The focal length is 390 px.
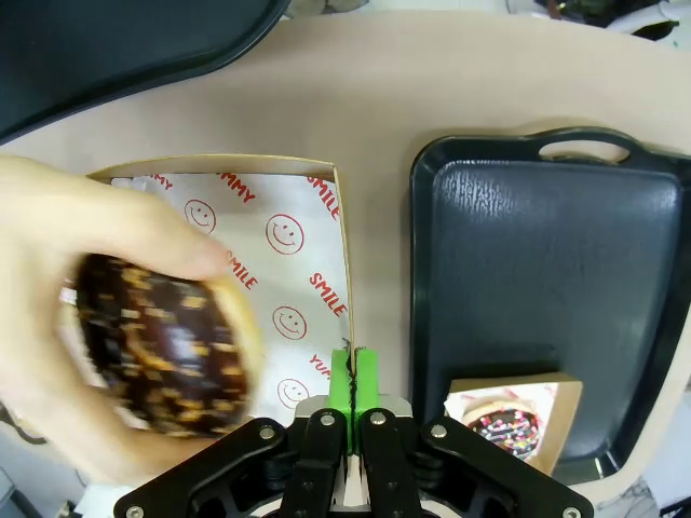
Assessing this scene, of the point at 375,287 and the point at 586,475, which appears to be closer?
the point at 375,287

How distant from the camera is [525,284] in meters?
0.313

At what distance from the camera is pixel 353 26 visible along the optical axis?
0.255 meters

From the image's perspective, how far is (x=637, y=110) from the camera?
250mm

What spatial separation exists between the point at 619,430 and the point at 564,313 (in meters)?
0.210

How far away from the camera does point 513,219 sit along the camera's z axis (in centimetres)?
29.5

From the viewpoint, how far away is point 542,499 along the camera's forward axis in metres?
0.067

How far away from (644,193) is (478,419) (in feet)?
0.834

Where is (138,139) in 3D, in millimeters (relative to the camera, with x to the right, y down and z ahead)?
(-188, -114, 300)

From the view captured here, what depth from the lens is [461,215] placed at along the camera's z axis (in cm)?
29.8

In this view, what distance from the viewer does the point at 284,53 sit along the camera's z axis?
10.50 inches

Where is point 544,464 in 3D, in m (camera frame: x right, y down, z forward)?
(0.204, 0.207, 0.341)

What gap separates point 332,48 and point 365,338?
24.6 centimetres

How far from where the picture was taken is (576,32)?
0.236m

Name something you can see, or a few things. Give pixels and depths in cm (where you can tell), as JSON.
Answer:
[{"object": "chocolate donut", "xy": [161, 346]}, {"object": "held box", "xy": [292, 270], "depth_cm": 15.0}]

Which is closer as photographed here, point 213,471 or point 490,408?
point 213,471

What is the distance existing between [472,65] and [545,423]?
0.331 m
